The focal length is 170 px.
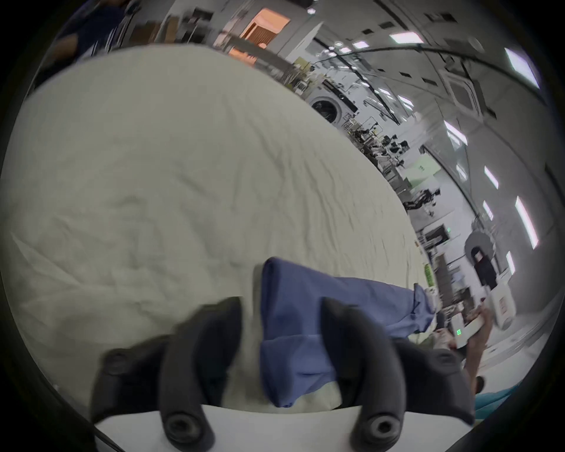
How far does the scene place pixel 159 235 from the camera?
0.314ft

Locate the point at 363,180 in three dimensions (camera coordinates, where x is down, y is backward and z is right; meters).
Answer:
(-0.171, -0.559, 0.299)

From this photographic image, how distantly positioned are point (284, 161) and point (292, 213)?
0.101m

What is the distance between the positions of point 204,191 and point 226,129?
0.122 m

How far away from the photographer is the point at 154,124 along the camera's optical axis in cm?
12.5

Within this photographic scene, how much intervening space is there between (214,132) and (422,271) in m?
1.095

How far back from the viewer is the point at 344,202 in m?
0.337

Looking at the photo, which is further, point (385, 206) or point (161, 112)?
point (385, 206)

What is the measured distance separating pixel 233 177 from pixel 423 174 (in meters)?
6.157

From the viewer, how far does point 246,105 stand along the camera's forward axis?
0.923 ft

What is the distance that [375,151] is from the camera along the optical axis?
465.7cm

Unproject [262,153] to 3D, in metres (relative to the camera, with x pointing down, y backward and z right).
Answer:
(-0.105, -0.225, -0.029)

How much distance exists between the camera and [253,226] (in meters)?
0.154

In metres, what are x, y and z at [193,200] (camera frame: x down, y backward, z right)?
(-0.022, -0.126, -0.075)

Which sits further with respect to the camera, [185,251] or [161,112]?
[161,112]

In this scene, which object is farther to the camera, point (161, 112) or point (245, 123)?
point (245, 123)

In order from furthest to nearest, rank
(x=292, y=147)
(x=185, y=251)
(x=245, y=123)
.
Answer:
(x=292, y=147) > (x=245, y=123) > (x=185, y=251)

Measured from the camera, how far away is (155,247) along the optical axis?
91mm

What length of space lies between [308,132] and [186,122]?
0.365m

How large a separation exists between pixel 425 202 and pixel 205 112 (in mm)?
5136

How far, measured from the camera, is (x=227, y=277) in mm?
117

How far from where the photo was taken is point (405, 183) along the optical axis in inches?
166.78

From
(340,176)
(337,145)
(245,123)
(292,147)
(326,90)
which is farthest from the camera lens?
(326,90)
